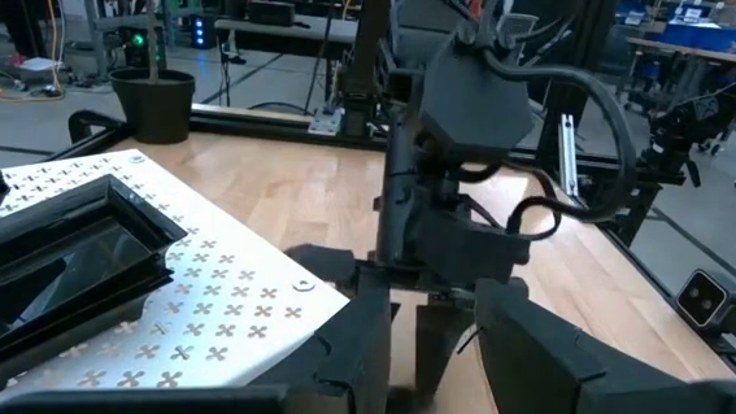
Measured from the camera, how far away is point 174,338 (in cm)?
15.1

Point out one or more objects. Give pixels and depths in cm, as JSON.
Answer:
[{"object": "square plate", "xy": [49, 264], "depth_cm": 14.8}]

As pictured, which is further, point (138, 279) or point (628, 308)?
point (628, 308)

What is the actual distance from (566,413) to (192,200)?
0.230 m

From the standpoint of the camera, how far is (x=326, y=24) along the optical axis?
41.80 inches

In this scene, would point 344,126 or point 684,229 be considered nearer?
point 344,126

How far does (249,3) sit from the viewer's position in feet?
3.639

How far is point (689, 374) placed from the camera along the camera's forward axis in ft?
1.130

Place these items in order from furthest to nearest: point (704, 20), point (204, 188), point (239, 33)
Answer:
point (704, 20), point (239, 33), point (204, 188)

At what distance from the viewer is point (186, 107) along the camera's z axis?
69.4 cm

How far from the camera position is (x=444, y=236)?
251 millimetres

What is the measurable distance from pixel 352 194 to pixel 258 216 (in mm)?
140

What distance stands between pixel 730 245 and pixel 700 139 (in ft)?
7.187

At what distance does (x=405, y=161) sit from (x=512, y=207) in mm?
389

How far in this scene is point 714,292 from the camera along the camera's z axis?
0.383 m

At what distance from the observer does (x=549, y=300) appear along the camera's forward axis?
42.2 cm

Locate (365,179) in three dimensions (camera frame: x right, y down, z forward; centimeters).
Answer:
(-0.3, -4.2, 65.4)

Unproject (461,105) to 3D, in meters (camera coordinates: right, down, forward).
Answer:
(0.050, -0.053, 0.222)
